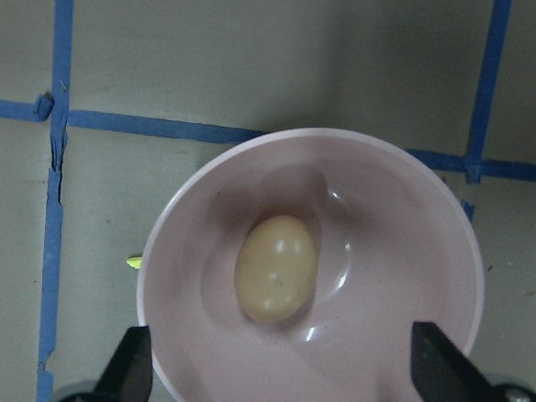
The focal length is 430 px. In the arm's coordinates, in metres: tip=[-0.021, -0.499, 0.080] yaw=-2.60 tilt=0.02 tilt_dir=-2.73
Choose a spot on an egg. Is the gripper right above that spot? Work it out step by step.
Egg: pixel (275, 268)
Where the gripper would land: (268, 289)
Error right in the image ≈ 0.004 m
Error up in the image ≈ 0.010 m
Image right, in the arm's axes = (cos(yaw), sin(yaw)) = (cos(-2.60), sin(-2.60)) = (-0.857, -0.516)
Image up, in the arm's axes = (-sin(yaw), cos(yaw)) = (0.516, -0.857)
Move = error right × image right + error up × image up = 0.004 × (-0.857, -0.516) + 0.010 × (0.516, -0.857) = (0.002, -0.011) m
Target = tip + move = (-0.021, -0.499) + (0.002, -0.011) = (-0.019, -0.510) m
Length of the move = √(0.002² + (-0.011)²) = 0.011 m
Lined up (within 0.02 m)? 0.011 < 0.02, so yes
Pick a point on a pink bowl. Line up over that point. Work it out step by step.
Pink bowl: pixel (400, 257)
Where the gripper would land: (268, 289)
Error right in the image ≈ 0.069 m
Error up in the image ≈ 0.011 m
Image right, in the arm's axes = (cos(yaw), sin(yaw)) = (cos(-2.60), sin(-2.60)) = (-0.857, -0.516)
Image up, in the arm's axes = (-sin(yaw), cos(yaw)) = (0.516, -0.857)
Move = error right × image right + error up × image up = 0.069 × (-0.857, -0.516) + 0.011 × (0.516, -0.857) = (-0.053, -0.045) m
Target = tip + move = (-0.021, -0.499) + (-0.053, -0.045) = (-0.074, -0.544) m
Length of the move = √((-0.053)² + (-0.045)²) = 0.070 m
Lined up to begin with (within 0.02 m)? 0.070 ≥ 0.02, so no
